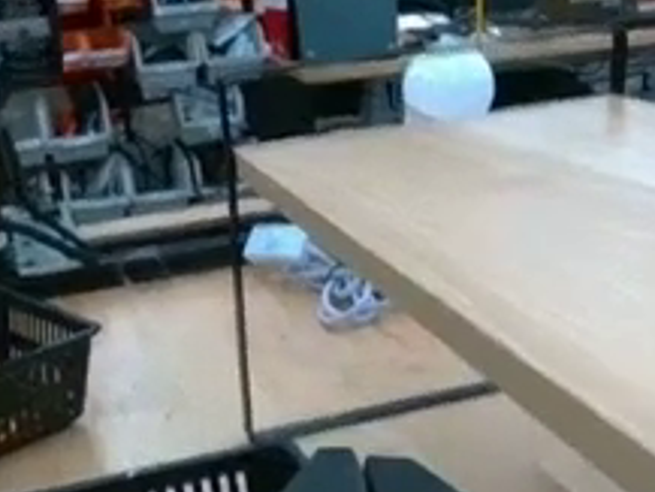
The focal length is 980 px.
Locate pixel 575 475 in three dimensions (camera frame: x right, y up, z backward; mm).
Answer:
(108, -102, -432)

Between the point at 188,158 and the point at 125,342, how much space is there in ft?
5.634

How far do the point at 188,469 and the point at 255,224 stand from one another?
42.1cm

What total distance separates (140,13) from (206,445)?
1828 millimetres

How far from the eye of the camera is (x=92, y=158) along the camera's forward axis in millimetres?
2250

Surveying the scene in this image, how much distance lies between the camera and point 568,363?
208 millimetres

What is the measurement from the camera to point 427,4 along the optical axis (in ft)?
9.083

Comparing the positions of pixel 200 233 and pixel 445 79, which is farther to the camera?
pixel 200 233

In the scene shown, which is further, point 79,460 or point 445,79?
point 445,79

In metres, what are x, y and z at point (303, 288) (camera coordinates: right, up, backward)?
(-0.018, -0.030, -0.677)

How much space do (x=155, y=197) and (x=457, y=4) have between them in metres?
1.020

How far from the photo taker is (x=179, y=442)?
1.575 ft

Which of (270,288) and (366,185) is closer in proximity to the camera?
(366,185)

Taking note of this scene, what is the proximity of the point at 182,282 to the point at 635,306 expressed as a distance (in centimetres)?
49.8

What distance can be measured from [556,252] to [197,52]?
6.528 feet

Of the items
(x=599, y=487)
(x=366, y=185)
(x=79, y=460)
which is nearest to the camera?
(x=366, y=185)

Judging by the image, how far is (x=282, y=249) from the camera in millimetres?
695

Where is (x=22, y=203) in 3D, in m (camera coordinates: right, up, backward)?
(-0.226, 0.030, -0.710)

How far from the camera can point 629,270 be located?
25.9cm

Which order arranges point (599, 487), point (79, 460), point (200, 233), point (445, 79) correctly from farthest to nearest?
point (200, 233) → point (445, 79) → point (79, 460) → point (599, 487)

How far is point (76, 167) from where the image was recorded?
2.271 m

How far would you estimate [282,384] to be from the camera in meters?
0.536

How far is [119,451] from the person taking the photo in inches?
18.76
